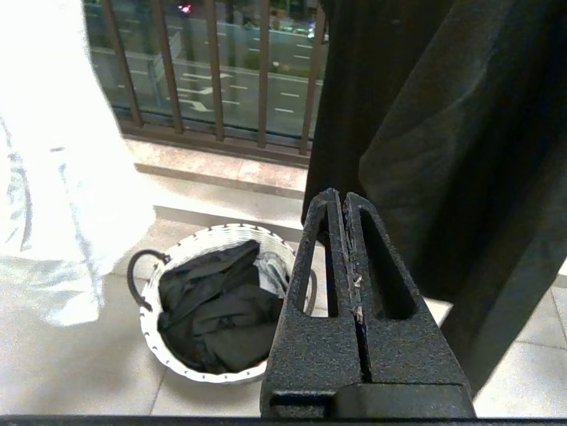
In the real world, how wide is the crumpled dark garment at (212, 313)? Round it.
Approx. 25 centimeters
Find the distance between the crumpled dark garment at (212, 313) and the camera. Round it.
Approx. 82 centimeters
